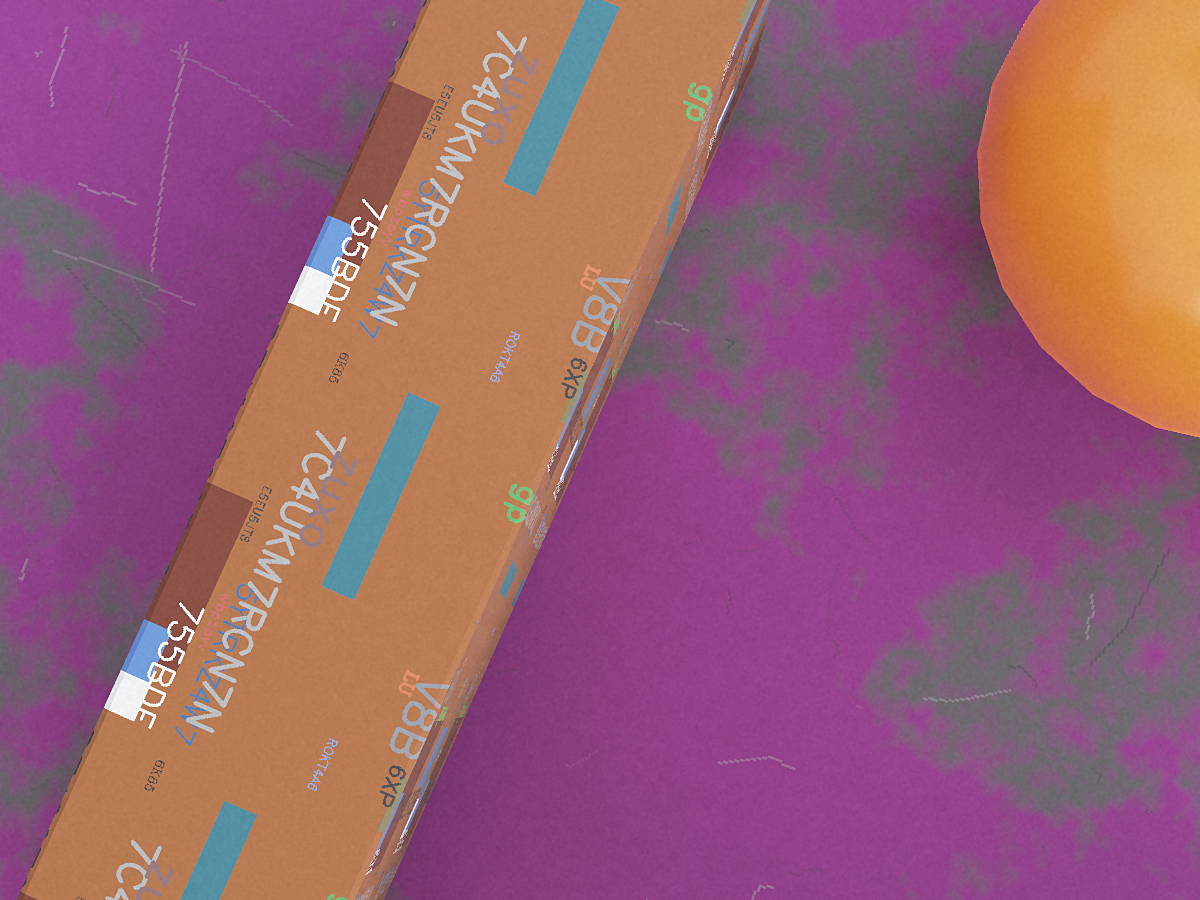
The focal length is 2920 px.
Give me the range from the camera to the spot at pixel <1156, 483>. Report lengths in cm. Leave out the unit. 46.1
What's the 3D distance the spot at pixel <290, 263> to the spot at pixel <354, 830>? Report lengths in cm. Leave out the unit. 12.4
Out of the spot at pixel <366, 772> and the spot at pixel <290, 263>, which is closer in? spot at pixel <366, 772>
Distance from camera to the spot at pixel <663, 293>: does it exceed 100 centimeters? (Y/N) N
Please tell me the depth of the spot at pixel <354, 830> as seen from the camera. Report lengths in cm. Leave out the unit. 36.9
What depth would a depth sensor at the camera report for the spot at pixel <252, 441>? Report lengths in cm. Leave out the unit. 37.3
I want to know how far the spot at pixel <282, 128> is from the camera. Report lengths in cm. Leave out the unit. 46.6
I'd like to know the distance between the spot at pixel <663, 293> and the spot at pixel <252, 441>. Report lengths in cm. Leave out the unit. 10.8
